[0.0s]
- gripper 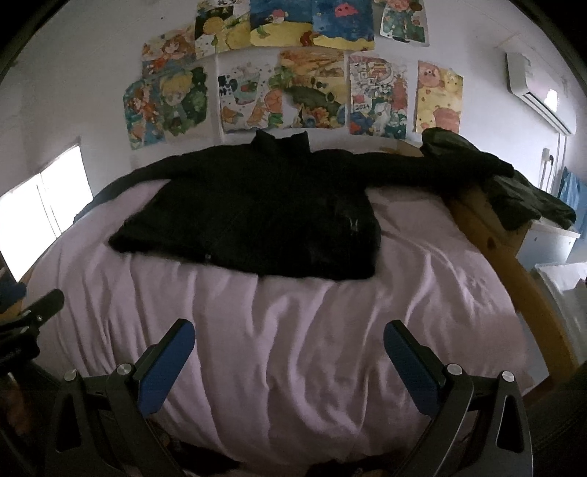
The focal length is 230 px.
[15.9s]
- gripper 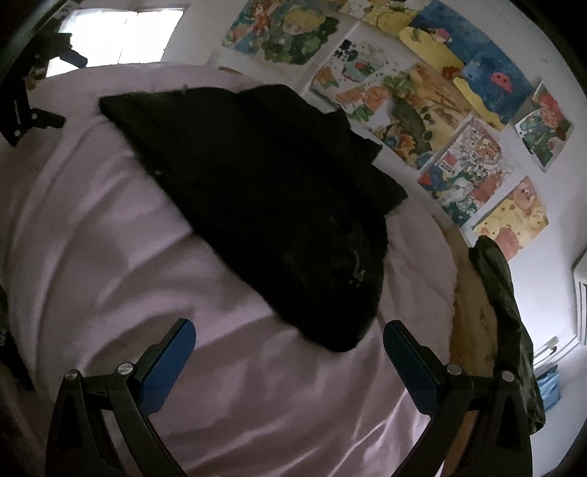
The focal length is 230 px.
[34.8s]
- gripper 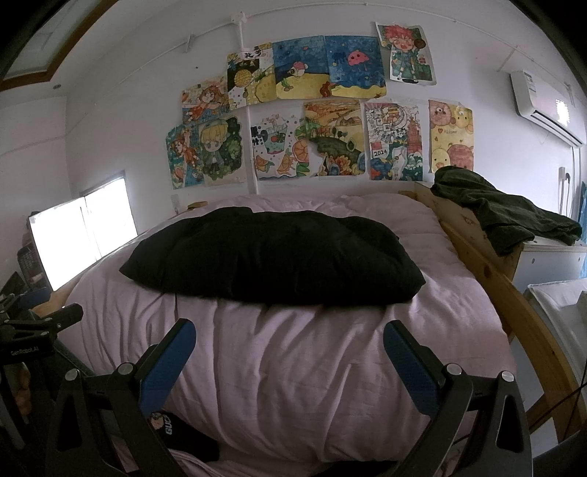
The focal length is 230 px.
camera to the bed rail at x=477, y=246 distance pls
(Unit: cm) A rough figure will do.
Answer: 35
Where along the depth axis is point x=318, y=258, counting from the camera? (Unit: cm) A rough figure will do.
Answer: 28
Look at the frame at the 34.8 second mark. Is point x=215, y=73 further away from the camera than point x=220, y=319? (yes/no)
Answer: Yes
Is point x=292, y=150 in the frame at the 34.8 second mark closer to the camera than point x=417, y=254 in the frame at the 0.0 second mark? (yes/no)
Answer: No
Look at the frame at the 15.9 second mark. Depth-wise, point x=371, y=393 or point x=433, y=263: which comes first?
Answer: point x=371, y=393
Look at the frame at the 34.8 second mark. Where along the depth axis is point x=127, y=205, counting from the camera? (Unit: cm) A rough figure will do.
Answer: 132
